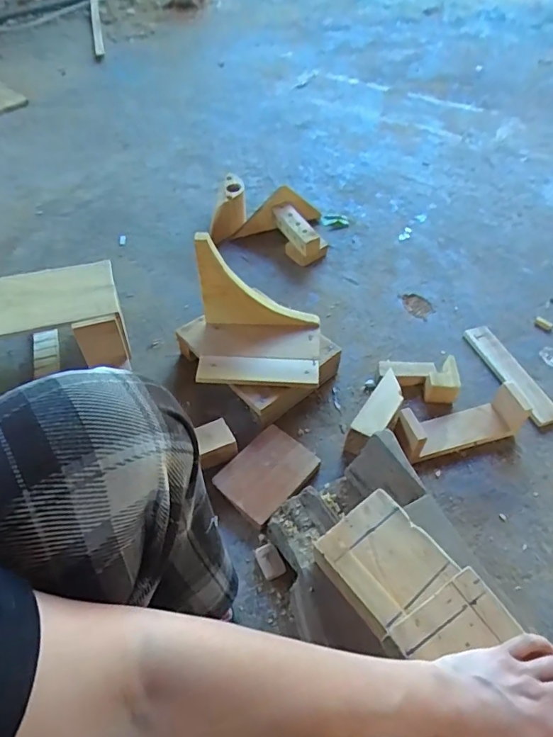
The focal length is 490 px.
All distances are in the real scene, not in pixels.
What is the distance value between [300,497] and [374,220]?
0.84 metres

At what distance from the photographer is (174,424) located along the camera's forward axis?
0.926ft

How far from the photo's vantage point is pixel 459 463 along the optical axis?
0.80 meters

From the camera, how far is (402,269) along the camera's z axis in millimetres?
1133

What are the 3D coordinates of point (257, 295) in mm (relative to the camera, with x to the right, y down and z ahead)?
(-33, -126, 843)

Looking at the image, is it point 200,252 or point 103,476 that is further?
point 200,252

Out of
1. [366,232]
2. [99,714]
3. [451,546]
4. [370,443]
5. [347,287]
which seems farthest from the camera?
[366,232]

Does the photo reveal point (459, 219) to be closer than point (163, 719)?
No

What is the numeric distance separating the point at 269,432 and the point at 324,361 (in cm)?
16.5

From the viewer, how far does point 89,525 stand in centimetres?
24.0

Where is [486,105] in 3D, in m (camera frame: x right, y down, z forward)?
(0.797, -0.996, 1.842)

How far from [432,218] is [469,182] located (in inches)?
9.63

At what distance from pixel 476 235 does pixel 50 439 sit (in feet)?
4.06

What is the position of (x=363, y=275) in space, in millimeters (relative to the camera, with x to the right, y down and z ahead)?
(201, -216, 1123)

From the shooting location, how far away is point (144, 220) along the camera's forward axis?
4.177 feet

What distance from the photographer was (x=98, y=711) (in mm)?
211

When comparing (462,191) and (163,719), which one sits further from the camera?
(462,191)

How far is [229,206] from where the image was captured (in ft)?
3.79

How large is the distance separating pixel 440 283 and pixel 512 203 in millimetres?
458

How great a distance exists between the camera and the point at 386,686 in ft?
1.03

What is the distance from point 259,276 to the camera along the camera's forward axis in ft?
3.58

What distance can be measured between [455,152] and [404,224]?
464 millimetres

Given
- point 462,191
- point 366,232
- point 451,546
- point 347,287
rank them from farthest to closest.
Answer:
point 462,191
point 366,232
point 347,287
point 451,546
